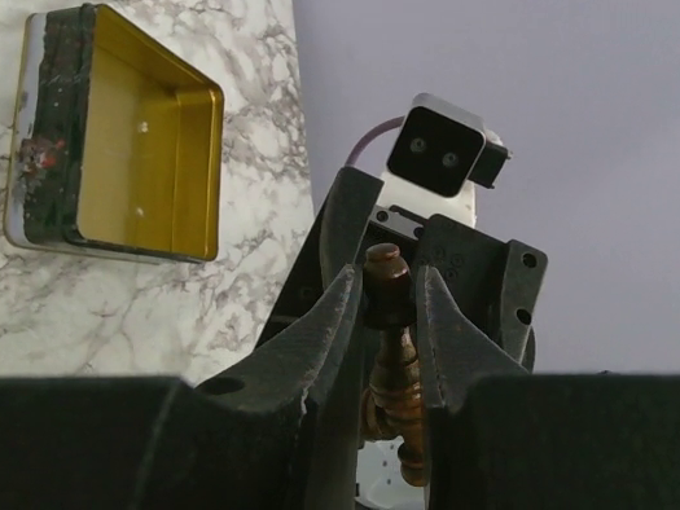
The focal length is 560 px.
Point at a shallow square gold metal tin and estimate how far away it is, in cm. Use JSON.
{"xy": [117, 128], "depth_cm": 46.8}
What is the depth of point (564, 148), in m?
0.846
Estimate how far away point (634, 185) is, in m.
0.833
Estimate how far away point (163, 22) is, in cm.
54.4
